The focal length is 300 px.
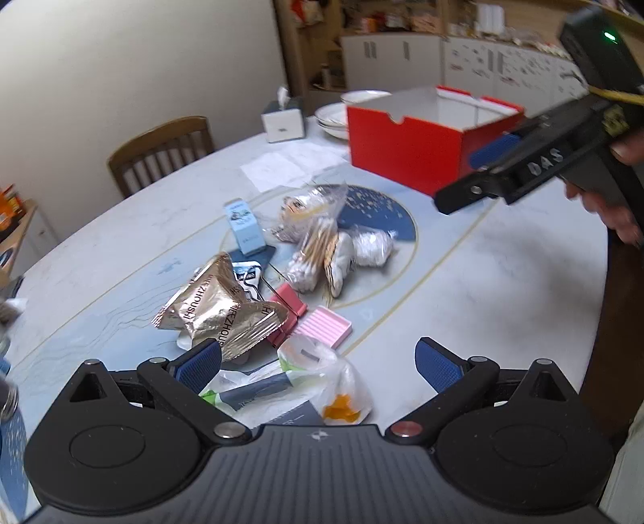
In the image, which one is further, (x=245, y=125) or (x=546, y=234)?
(x=245, y=125)

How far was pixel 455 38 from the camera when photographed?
56.45 inches

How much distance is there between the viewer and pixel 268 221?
0.403m

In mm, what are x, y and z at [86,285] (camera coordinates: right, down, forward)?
(-363, 25, 367)

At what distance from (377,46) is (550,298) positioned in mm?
2487

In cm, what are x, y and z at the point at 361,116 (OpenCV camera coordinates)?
(6.4, -23.0, 41.3)

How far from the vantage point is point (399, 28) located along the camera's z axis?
6.141ft

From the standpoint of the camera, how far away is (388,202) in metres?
0.399

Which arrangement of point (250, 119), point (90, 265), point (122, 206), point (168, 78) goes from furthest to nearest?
point (250, 119) > point (168, 78) > point (122, 206) > point (90, 265)

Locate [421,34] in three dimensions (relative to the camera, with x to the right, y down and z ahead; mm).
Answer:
(743, -1700, 1598)

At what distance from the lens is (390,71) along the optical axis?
6.542 feet

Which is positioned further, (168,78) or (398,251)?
(168,78)

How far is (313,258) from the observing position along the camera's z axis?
0.275m

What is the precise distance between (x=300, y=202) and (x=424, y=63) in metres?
2.175

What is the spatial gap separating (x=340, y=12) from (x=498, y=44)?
147.0cm

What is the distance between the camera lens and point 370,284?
0.296 metres

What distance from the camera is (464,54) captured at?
4.831 ft

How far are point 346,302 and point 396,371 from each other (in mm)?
85

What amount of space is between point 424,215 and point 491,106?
331 millimetres

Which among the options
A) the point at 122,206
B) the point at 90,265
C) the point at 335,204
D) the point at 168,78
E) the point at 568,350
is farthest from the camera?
the point at 168,78

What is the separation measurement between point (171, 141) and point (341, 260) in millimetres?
1139

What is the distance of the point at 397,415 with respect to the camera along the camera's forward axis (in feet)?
0.649

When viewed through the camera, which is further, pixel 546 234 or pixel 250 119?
pixel 250 119
